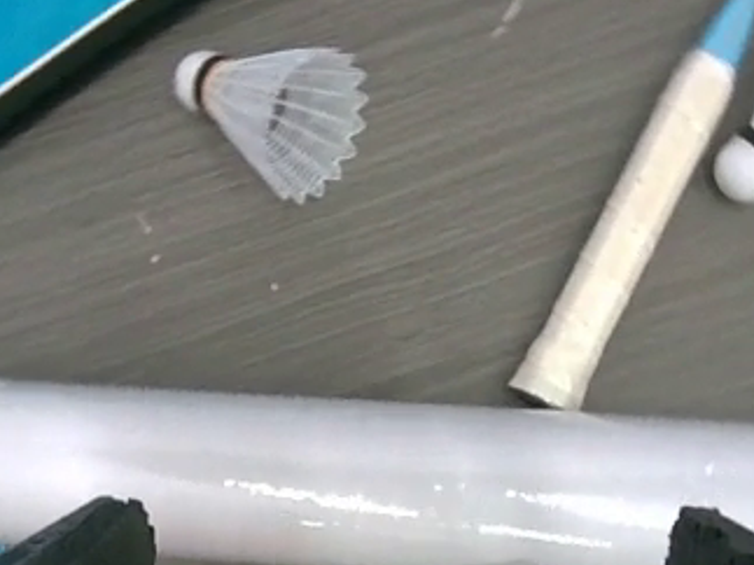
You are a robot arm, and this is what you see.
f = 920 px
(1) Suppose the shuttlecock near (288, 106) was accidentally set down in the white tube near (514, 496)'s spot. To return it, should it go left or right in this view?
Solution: left
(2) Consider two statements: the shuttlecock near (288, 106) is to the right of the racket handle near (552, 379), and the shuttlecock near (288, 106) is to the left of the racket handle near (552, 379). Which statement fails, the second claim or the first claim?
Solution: the first claim
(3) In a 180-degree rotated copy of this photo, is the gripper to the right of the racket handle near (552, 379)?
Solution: yes
